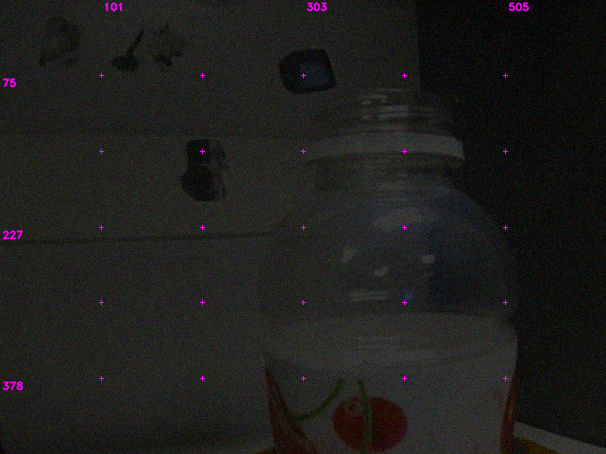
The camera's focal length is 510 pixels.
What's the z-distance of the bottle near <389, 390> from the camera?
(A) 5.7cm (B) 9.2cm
B
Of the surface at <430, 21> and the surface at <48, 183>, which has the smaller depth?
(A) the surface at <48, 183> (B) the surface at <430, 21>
A
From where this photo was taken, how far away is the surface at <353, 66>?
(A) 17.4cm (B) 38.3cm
B
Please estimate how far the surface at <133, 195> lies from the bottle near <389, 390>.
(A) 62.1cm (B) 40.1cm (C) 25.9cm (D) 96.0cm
C
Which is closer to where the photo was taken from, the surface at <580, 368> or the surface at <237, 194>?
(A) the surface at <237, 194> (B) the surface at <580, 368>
B
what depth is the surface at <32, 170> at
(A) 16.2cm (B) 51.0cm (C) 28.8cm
C
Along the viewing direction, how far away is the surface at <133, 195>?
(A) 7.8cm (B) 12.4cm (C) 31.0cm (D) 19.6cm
C
